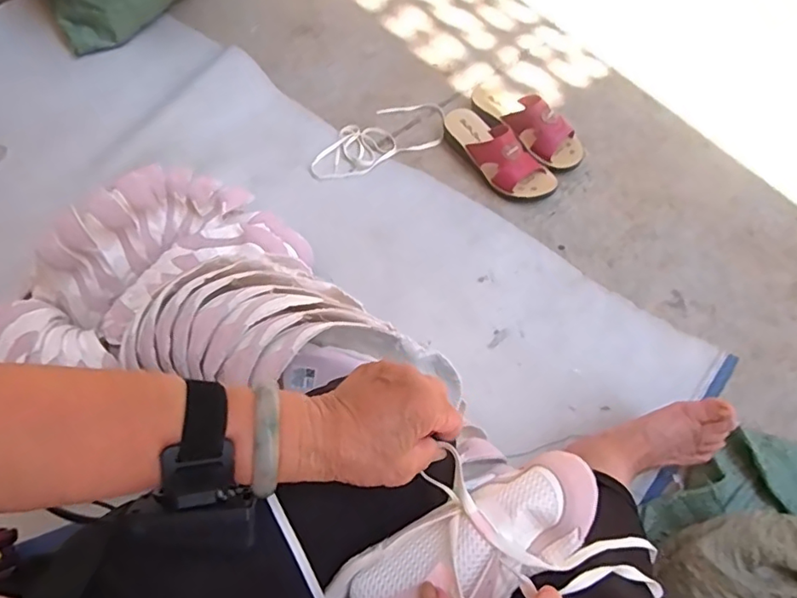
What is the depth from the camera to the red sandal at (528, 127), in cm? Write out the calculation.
Opposite edges: (479, 85), (579, 165)
Actual size across the line of sight ~ 22.2 cm
Size in the image = sqrt((579 - 479)**2 + (165 - 85)**2) = 128 px
Focal length ~ 560 px
Depth = focal length * actual size / size in the image = 560 * 22.2 / 128 = 97.1 cm
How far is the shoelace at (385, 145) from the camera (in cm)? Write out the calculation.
Opposite edges: (309, 167), (445, 114)
Actual size across the line of sight ~ 26.1 cm
Size in the image = sqrt((445 - 309)**2 + (167 - 114)**2) = 146 px
Depth = focal length * actual size / size in the image = 560 * 26.1 / 146 = 100.1 cm
